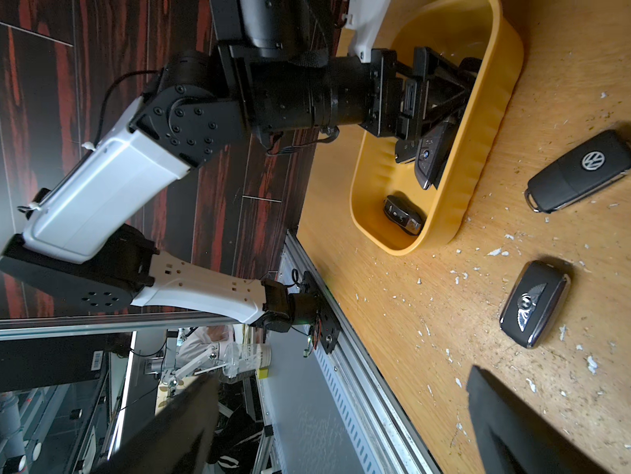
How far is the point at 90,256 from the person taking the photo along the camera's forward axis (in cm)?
31.0

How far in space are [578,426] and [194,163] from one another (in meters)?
0.371

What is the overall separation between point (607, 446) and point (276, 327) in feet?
1.524

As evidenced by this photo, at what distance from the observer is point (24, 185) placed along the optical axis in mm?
602

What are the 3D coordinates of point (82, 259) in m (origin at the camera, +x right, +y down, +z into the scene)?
(-0.249, 0.022, 0.307)

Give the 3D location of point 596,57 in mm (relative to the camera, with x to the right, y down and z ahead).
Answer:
(221, -132, 188)

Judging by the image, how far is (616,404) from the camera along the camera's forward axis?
16.7 centimetres

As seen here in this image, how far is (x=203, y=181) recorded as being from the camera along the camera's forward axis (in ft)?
2.343

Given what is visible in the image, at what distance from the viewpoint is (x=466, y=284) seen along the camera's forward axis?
277mm

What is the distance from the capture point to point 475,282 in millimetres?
268

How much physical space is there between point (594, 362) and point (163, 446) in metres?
0.269

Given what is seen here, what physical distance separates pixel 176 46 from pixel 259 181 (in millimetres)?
324

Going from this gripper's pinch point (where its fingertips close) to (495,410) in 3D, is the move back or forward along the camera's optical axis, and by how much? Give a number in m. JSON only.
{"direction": "back", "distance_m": 0.022}

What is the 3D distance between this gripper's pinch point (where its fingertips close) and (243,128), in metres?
0.203

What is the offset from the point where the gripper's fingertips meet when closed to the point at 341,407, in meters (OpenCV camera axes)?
(0.041, 0.236, 0.382)

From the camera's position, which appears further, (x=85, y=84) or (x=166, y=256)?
(x=85, y=84)

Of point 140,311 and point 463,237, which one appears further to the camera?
point 140,311

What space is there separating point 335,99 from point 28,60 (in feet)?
2.131

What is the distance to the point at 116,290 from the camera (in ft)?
1.101

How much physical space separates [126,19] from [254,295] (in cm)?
56.4

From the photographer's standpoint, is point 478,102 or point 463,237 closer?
point 478,102

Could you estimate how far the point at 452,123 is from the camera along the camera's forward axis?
0.913ft

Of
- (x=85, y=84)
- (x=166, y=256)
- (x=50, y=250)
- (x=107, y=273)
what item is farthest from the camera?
(x=85, y=84)

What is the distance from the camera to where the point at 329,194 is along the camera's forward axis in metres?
0.600

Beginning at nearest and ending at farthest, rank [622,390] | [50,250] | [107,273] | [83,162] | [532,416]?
[532,416] < [622,390] < [83,162] < [50,250] < [107,273]

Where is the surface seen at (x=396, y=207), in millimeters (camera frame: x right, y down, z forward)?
(113, -39, 358)

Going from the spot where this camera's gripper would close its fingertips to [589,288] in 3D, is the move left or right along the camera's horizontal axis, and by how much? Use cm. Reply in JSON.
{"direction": "right", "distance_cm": 19.9}
